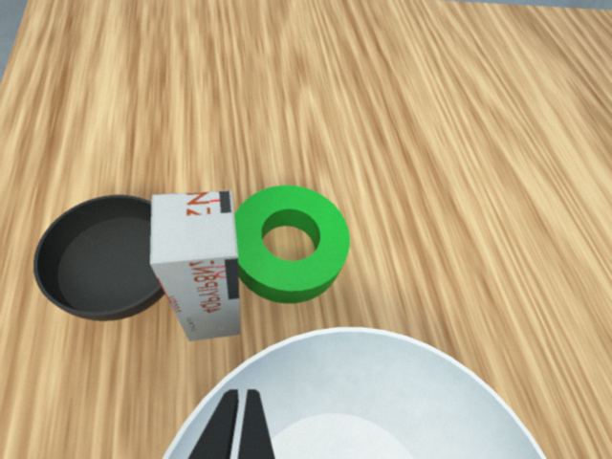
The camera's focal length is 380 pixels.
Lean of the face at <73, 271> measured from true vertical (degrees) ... 90
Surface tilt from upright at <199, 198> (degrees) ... 89
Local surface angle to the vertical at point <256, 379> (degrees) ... 21
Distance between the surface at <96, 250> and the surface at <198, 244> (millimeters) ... 116
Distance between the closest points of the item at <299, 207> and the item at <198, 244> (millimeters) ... 5
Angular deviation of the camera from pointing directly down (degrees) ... 31
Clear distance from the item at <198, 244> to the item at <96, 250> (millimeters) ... 6
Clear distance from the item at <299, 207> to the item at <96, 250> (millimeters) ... 25
